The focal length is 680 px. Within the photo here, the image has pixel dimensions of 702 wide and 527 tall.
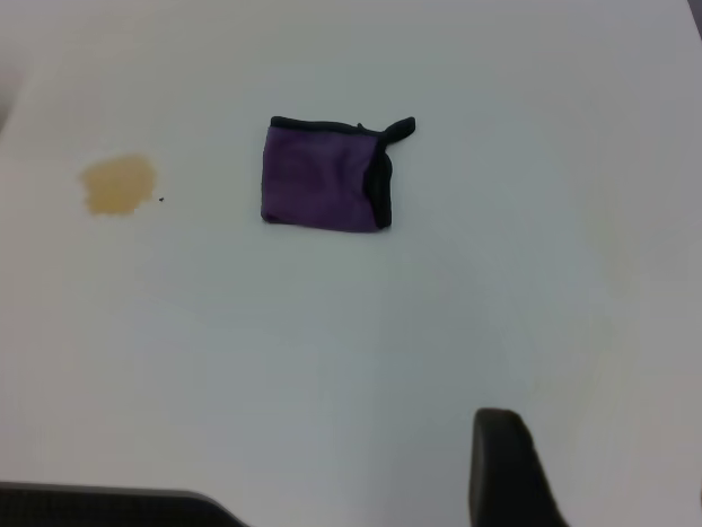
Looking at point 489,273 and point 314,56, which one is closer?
point 489,273

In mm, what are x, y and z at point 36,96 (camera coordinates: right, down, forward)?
(-297, -158, 654)

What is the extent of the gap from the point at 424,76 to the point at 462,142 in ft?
0.295

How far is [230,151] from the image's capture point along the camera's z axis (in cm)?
62.6

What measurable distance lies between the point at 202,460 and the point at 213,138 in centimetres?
29.7

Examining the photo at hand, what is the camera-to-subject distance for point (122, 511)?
0.461m

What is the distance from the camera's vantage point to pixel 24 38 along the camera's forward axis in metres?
0.693

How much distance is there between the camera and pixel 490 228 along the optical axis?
1.936 feet

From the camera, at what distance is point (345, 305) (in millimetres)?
547

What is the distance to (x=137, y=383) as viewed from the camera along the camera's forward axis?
0.510 m

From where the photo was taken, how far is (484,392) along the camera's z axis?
512 mm

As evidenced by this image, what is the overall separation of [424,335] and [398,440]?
0.086 metres

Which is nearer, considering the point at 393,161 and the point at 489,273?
the point at 489,273

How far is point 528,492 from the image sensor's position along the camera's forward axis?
0.096 metres

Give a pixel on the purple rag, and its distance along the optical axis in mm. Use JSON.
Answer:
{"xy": [325, 176], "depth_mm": 603}

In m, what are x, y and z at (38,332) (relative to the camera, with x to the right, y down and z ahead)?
(-0.239, 0.053, 0.529)

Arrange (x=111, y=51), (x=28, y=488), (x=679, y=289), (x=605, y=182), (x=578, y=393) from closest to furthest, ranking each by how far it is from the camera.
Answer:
(x=28, y=488) → (x=578, y=393) → (x=679, y=289) → (x=605, y=182) → (x=111, y=51)

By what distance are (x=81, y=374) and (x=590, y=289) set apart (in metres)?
0.402
